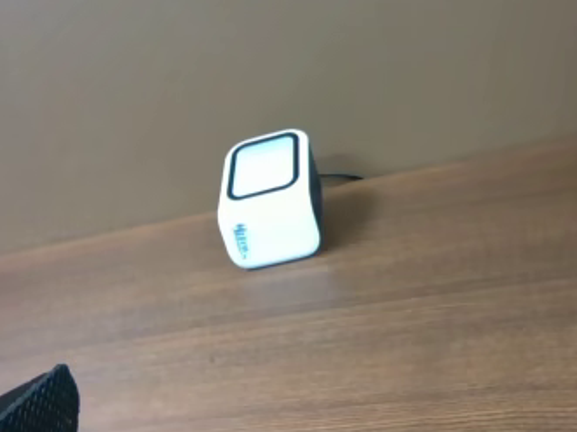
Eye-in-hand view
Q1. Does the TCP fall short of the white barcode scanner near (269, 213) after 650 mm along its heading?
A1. No.

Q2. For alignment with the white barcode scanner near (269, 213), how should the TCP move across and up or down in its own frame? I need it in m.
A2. 0.076 m to the left, then 0.157 m down.

